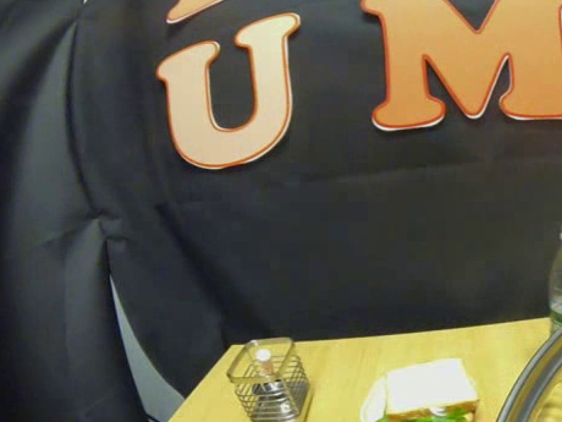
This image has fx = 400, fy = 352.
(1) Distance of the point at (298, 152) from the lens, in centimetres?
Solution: 72.9 cm
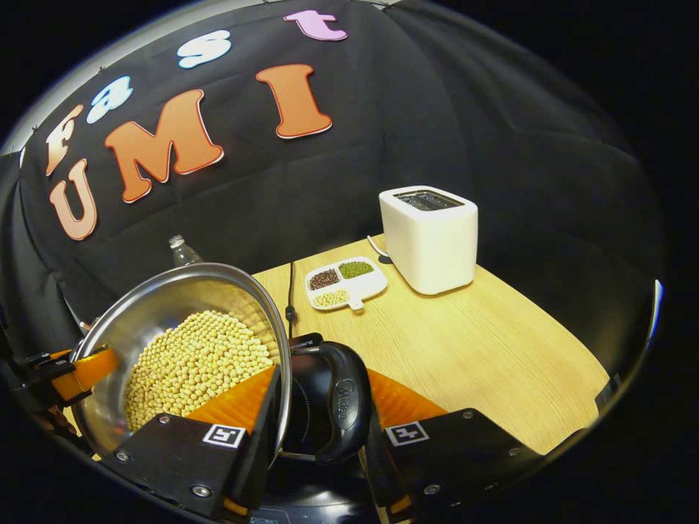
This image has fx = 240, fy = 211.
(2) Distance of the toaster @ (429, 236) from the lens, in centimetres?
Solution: 32.5 cm
